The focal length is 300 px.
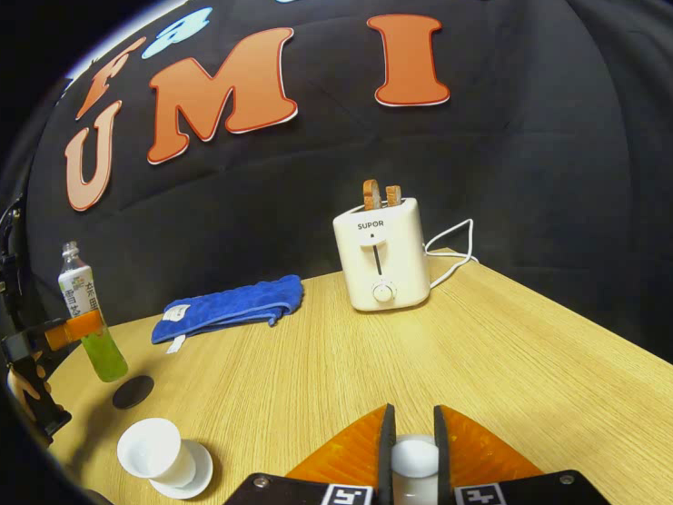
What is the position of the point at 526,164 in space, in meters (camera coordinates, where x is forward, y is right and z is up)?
(0.567, 0.442, 0.262)

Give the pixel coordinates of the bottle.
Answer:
(82, 304)

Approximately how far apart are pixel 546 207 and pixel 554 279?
0.211m

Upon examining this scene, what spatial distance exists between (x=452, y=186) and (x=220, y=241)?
559 millimetres

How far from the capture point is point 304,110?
1.811ft

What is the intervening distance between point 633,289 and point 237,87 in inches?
41.78

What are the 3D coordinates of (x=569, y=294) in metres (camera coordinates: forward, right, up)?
(0.544, 0.577, -0.108)

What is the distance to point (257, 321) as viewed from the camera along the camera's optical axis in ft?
1.645

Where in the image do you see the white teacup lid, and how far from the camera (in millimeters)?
(415, 456), 89 millimeters

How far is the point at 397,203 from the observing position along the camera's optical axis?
17.98 inches

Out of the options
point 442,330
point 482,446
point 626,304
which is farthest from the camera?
point 626,304

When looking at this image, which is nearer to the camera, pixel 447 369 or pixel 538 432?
pixel 538 432

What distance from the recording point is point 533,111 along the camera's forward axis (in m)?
0.513

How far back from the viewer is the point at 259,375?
1.057 feet

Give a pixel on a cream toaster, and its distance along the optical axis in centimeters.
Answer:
(381,256), 40.4 centimeters

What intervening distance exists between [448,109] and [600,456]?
0.726 metres

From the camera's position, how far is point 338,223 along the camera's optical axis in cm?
42.1

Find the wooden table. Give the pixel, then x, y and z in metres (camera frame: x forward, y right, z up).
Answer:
(553, 383), at (0.172, 0.181, -0.128)

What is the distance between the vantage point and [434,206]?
64.7 centimetres

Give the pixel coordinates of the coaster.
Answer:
(133,391)

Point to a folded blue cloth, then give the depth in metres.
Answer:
[231,307], 0.532 metres

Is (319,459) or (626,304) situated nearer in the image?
(319,459)

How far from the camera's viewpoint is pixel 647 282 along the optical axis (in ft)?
1.234
